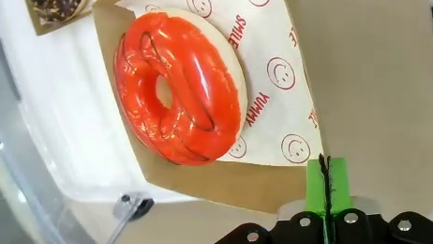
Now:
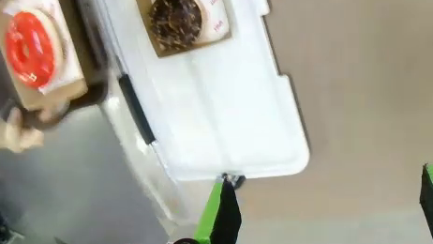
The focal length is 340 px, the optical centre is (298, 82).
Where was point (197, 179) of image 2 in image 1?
[96, 201]
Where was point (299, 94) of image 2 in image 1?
hidden
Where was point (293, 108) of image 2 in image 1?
hidden
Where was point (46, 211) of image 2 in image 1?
out of view
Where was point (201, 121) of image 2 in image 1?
[93, 123]
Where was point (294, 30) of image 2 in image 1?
out of view
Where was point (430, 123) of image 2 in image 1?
[403, 123]
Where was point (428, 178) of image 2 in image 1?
on the gripper
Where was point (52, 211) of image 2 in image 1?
out of view
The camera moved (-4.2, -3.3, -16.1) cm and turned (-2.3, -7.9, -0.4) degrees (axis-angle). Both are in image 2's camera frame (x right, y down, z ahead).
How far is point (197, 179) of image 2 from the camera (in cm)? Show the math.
Same point in image 1: (96, 201)
Lens distortion: too large to triangulate
Depth by eye ≈ 62.5 cm
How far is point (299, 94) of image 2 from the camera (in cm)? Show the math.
Same point in image 1: hidden, so can't triangulate
Depth by eye ≈ 54.6 cm
